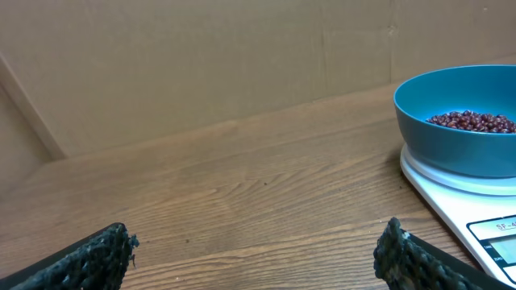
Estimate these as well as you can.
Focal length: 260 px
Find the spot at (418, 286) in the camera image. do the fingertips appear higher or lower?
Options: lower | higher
higher

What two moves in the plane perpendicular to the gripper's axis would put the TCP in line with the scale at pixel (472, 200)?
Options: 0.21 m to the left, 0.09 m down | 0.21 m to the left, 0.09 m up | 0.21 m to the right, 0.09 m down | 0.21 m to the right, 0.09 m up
0.21 m to the right, 0.09 m down

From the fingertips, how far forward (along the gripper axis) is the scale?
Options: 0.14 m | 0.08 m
0.14 m

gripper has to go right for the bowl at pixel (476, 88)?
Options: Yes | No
Yes

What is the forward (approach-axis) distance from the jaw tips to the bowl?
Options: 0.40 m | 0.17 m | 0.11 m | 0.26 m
0.26 m

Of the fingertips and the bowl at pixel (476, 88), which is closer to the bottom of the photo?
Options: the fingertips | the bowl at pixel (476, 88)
the fingertips

